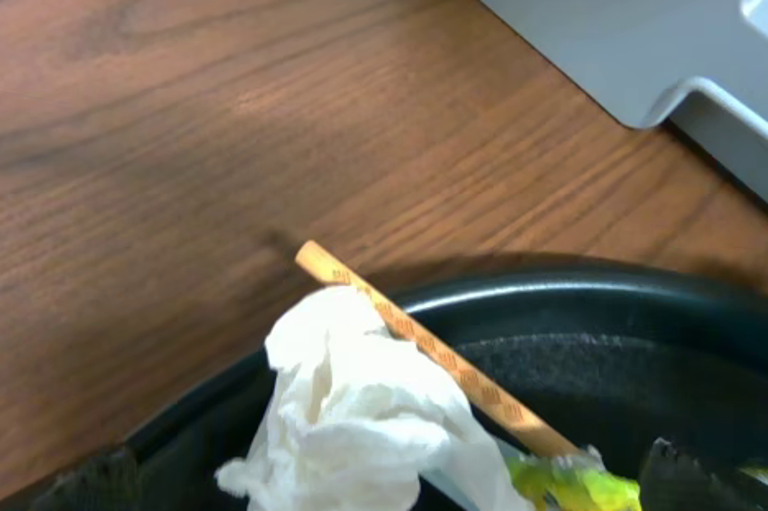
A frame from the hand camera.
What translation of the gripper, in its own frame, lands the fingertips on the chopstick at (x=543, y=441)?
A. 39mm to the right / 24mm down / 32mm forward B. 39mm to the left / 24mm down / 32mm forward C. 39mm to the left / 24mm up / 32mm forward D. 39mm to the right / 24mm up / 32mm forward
A
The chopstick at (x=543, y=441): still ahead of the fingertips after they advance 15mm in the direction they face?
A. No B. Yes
B
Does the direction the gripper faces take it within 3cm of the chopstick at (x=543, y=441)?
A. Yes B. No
B
